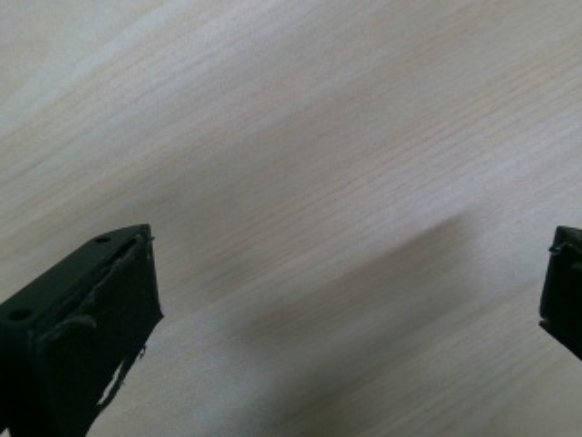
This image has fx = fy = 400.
Along the camera's viewing axis, the spot at [206, 62] is 12 cm out.
From where the picture was taken, the spot at [200, 306] is about 12 cm away.
The spot at [511, 376] sits 12 cm from the camera.
Measured from the camera, the spot at [395, 401] is 12 cm away.
Looking through the camera, the spot at [375, 172] is about 12 cm away.
